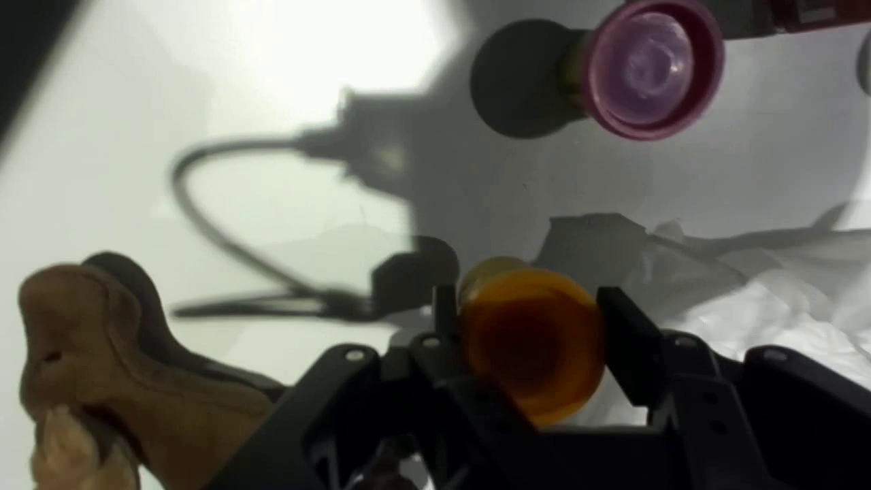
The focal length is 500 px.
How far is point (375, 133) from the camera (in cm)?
23.2
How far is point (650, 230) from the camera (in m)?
0.258
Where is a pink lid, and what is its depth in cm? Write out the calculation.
Pixel: (654, 46)
Endpoints: (584, 70), (722, 70)
Size in the image = 722 − 584 = 138 px
Actual size ≈ 4.9 cm
Distance = focal length × actual size / size in the image = 500 × 4.9 / 138 = 17.8 cm
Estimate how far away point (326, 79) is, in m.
0.223
